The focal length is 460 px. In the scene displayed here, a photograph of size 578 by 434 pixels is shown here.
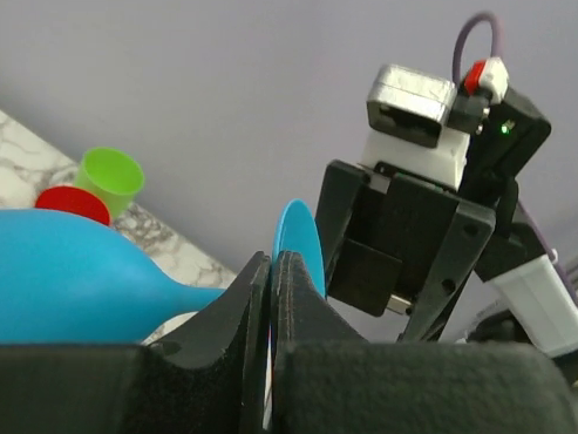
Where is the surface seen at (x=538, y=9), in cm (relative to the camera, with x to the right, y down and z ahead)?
(32.0, -26.5, 57.0)

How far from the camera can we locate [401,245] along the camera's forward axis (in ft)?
0.905

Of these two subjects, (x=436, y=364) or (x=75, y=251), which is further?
(x=75, y=251)

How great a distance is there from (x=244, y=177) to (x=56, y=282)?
2.092 ft

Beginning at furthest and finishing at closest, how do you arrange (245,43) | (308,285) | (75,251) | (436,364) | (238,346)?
(245,43) > (75,251) > (308,285) > (238,346) > (436,364)

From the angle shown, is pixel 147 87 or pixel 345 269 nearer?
pixel 345 269

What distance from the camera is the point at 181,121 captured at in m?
0.767

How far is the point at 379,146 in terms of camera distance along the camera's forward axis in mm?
272

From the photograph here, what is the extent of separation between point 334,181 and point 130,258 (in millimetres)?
124

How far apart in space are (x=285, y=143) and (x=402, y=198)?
1.656 ft

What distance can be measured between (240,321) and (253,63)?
25.65 inches

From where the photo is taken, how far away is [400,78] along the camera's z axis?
23.6 cm

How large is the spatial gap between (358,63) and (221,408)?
2.168ft

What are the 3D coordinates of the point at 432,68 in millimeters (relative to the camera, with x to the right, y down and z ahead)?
(202, -209, 637)

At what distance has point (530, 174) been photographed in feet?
2.264

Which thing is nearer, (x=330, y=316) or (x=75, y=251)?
(x=330, y=316)

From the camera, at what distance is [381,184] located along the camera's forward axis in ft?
0.887

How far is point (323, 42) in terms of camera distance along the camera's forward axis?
0.650m

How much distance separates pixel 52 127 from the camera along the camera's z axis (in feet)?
2.664

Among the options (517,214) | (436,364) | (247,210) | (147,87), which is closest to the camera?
(436,364)

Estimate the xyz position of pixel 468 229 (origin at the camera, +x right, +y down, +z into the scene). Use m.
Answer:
(0.097, 0.007, 0.248)

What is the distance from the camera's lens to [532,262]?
38.5cm

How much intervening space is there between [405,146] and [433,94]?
40mm
